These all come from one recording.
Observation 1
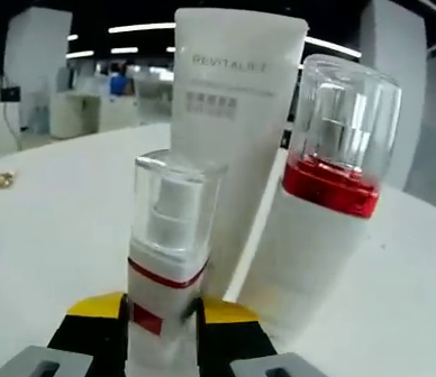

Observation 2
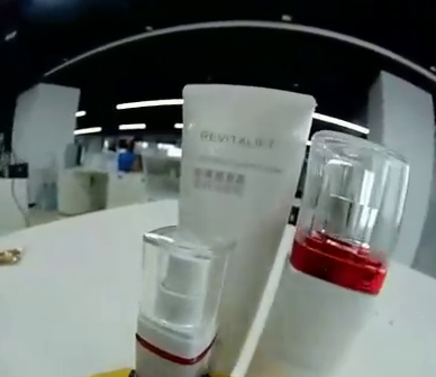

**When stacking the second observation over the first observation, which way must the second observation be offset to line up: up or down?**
up

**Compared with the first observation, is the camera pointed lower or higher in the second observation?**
higher

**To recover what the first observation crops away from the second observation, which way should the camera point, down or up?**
up

